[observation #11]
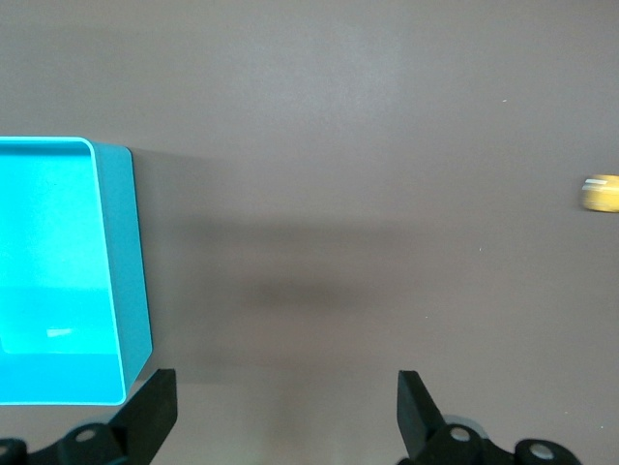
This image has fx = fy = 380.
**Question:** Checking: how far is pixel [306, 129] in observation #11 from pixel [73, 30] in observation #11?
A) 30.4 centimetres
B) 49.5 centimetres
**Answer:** A

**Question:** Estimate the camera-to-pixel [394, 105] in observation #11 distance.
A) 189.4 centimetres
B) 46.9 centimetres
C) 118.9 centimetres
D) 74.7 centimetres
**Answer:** B

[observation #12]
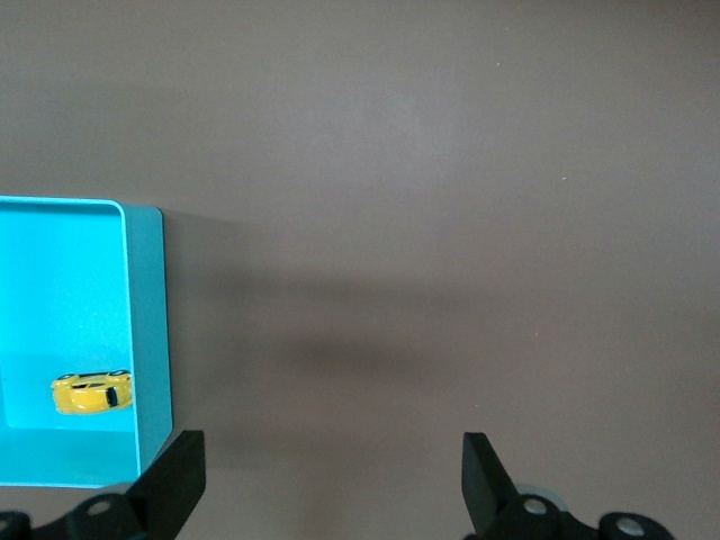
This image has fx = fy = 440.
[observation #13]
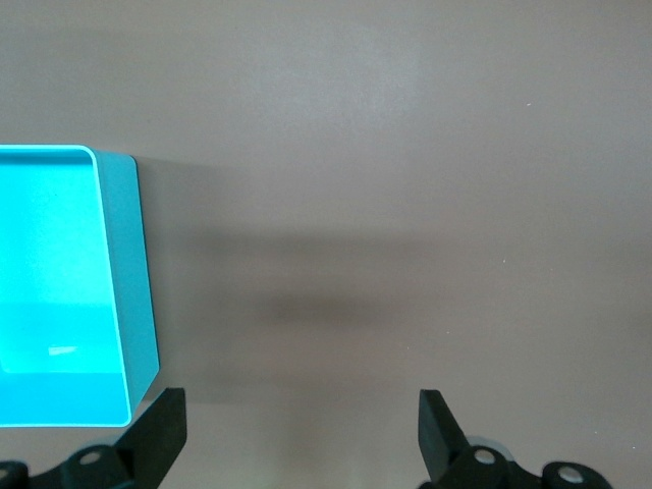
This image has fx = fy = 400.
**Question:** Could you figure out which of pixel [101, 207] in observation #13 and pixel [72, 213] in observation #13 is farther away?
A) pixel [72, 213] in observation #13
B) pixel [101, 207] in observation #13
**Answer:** A

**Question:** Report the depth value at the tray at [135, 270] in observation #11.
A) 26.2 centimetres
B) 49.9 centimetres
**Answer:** B

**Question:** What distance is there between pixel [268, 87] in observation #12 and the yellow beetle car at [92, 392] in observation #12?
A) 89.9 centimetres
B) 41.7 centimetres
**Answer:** B

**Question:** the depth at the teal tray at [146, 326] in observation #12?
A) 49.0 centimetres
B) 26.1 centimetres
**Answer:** A

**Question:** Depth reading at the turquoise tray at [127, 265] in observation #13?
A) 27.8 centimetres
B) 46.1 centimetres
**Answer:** B

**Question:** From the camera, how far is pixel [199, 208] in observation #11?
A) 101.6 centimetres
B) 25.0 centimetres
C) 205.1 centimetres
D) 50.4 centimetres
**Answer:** D

